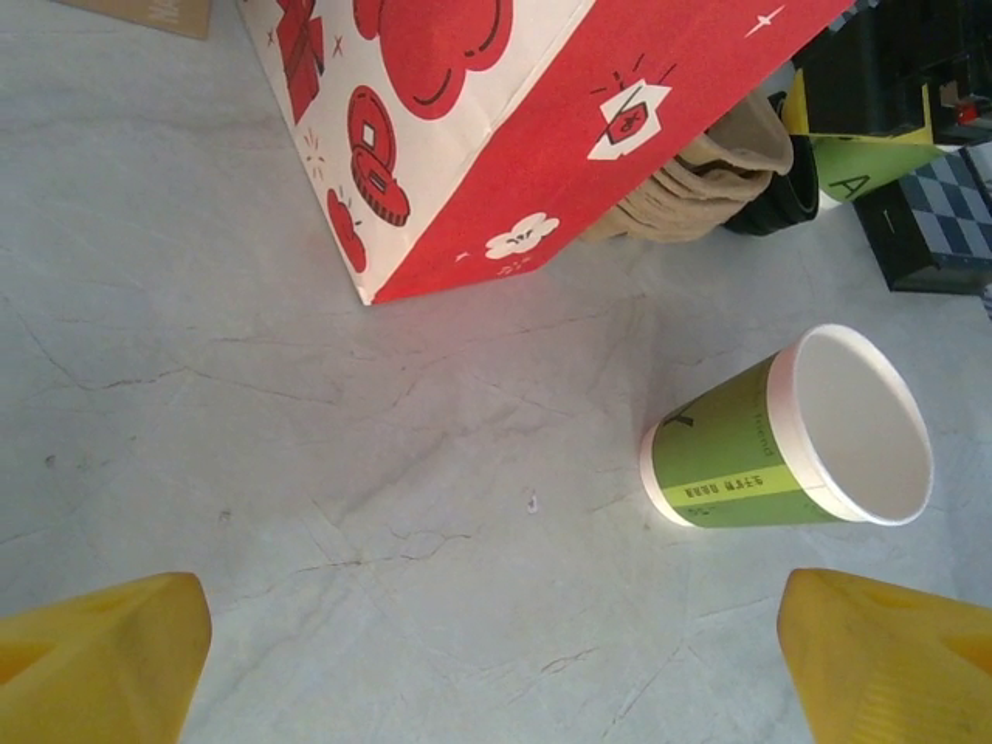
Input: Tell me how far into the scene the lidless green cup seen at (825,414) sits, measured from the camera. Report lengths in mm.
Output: 301 millimetres.
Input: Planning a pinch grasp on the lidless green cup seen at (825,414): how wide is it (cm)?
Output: 7.6 centimetres.
